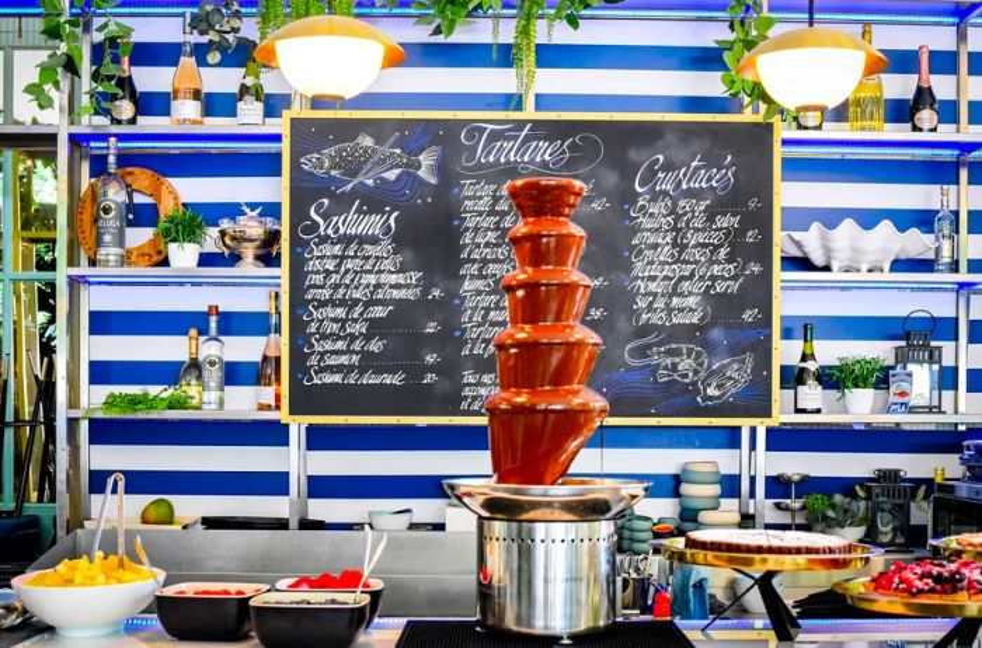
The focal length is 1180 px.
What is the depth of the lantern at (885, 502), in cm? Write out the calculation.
Opposite edges: (888, 468), (888, 546)
Actual span ≈ 26.3 cm
Apparent span = 546 - 468 = 78 px
Distance = focal length · actual span / apparent span = 1180 · 26.3 / 78 = 397.9 cm
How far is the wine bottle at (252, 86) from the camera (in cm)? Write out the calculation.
Opposite edges: (251, 55), (251, 125)
Actual span ≈ 23.3 cm
Apparent span = 125 - 55 = 70 px
Distance = focal length · actual span / apparent span = 1180 · 23.3 / 70 = 392.8 cm
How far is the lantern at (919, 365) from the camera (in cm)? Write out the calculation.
Opposite edges: (917, 309), (917, 412)
Actual span ≈ 35.6 cm
Apparent span = 412 - 309 = 103 px
Distance = focal length · actual span / apparent span = 1180 · 35.6 / 103 = 407.8 cm
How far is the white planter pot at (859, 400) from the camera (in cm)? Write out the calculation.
Opposite edges: (843, 398), (874, 398)
Actual span ≈ 10.6 cm
Apparent span = 874 - 843 = 31 px
Distance = focal length · actual span / apparent span = 1180 · 10.6 / 31 = 403.5 cm
